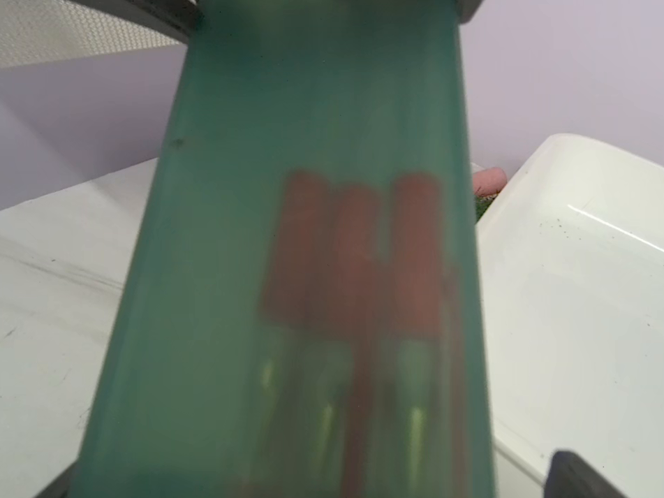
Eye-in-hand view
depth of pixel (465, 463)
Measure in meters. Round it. Around 0.07 meters
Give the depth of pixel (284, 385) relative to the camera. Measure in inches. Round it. Around 3 inches
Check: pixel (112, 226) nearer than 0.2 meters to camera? No
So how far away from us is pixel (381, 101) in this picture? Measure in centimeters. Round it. Around 10 centimeters
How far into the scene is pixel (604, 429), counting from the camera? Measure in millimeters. Around 288 millimeters
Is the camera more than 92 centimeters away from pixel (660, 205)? No
